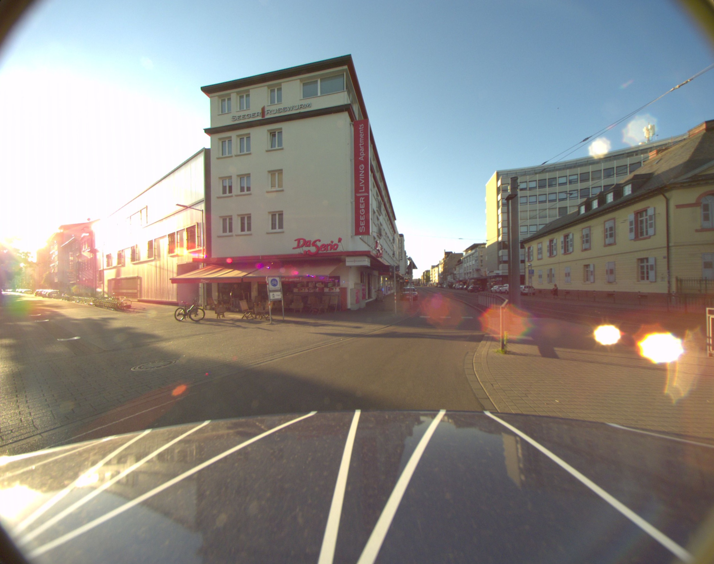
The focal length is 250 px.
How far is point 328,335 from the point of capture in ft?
29.0

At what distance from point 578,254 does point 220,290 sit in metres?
38.2

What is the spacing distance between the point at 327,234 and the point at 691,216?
26650 millimetres

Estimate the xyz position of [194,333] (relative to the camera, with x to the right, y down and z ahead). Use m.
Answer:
(-6.61, 1.94, 10.09)

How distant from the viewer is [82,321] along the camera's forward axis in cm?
1468

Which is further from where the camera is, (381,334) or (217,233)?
(217,233)

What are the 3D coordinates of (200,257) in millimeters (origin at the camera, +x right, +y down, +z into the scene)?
(-11819, -2048, 18788)

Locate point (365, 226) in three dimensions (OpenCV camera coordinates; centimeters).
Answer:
(42, -371, 1604)

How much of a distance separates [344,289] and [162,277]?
19.3 metres

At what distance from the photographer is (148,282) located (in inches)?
1015

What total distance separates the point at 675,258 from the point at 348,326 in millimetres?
25856

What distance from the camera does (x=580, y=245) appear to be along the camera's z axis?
1156 inches

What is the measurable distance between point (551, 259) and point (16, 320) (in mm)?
52794

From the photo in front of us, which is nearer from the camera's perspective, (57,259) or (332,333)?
(332,333)

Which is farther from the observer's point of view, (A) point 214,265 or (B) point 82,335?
(A) point 214,265

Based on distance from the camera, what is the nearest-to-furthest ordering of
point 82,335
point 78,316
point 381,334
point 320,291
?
point 381,334
point 82,335
point 320,291
point 78,316

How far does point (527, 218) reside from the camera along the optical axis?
180 ft

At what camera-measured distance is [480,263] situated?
249 ft

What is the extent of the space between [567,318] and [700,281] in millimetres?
16848

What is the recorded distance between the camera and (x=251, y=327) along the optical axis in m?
11.2

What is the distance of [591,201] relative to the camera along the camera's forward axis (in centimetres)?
2893

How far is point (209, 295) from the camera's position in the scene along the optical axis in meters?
18.3

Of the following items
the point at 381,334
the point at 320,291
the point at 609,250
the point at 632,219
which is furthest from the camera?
the point at 609,250
